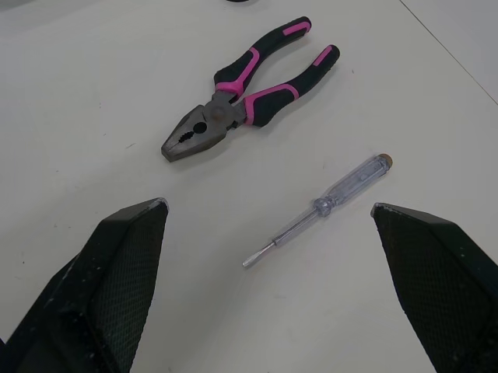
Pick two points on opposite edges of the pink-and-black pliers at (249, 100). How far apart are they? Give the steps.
Real span ~ 4.7 cm
Endpoints: (224, 68), (267, 123)
Apparent span = sqrt((267 - 224)**2 + (123 - 68)**2) = 70 px
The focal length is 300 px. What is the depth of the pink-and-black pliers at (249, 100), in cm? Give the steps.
Depth = focal length * real span / apparent span = 300 * 4.7 / 70 = 20.1 cm
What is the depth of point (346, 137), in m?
0.225
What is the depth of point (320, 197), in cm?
20.7
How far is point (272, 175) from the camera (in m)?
0.204
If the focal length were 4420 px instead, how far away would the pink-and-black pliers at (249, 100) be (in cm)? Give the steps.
Depth = focal length * real span / apparent span = 4420 * 4.7 / 70 = 296.8 cm
